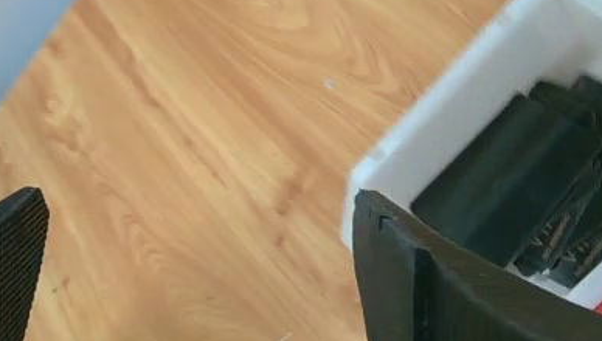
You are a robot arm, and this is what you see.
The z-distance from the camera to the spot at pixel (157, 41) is 55.0 centimetres.
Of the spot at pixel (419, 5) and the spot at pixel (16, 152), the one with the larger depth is the spot at pixel (16, 152).
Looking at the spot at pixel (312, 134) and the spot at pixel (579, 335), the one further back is the spot at pixel (312, 134).
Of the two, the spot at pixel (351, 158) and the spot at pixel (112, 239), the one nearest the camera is the spot at pixel (351, 158).
